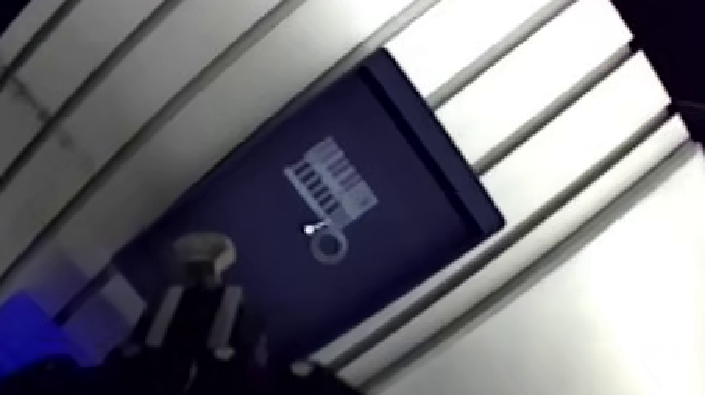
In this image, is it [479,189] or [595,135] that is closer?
[479,189]

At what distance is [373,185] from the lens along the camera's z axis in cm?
36.2

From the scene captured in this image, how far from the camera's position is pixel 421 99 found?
327 mm

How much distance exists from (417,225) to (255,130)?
4.52 inches

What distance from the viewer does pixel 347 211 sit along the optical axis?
14.40 inches

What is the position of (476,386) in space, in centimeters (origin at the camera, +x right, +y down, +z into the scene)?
(8.6, 12.7, 38.9)

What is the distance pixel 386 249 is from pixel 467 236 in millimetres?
51

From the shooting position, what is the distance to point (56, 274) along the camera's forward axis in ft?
1.257

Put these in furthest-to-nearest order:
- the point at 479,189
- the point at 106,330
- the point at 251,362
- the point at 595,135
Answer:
1. the point at 106,330
2. the point at 595,135
3. the point at 479,189
4. the point at 251,362

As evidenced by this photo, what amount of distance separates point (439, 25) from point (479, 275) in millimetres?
161

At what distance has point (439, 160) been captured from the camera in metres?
0.336

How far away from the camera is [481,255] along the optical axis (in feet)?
1.261

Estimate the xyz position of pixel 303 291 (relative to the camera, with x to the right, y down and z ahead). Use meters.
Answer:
(-0.031, 0.060, 0.379)

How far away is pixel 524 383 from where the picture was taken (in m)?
0.387

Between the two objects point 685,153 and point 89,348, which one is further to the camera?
point 89,348

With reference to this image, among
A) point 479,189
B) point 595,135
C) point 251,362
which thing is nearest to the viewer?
point 251,362

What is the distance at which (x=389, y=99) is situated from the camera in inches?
13.10

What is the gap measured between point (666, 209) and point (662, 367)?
12.0 cm

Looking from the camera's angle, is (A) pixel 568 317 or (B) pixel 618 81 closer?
(B) pixel 618 81

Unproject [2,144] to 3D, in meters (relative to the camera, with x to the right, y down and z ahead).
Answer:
(-0.239, -0.041, 0.360)

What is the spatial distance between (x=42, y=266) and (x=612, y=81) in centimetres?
40.4

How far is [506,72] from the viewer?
35.2cm

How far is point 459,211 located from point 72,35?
268mm
